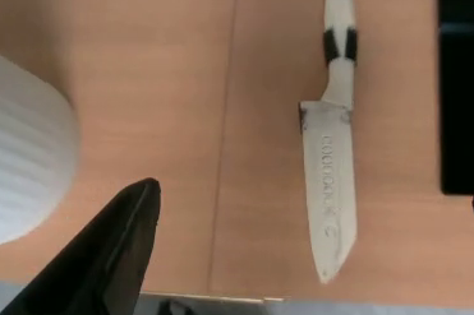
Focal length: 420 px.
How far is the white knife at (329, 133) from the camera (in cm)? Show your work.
Physical size ≈ 4.4 cm
Edge pixels: (302, 133), (351, 133)
Apparent size = 351 − 302 = 49 px
Depth = focal length × physical size / apparent size = 420 × 4.4 / 49 = 37.7 cm
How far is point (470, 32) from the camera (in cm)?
38.5
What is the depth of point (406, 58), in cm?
38.7
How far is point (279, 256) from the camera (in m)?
0.356
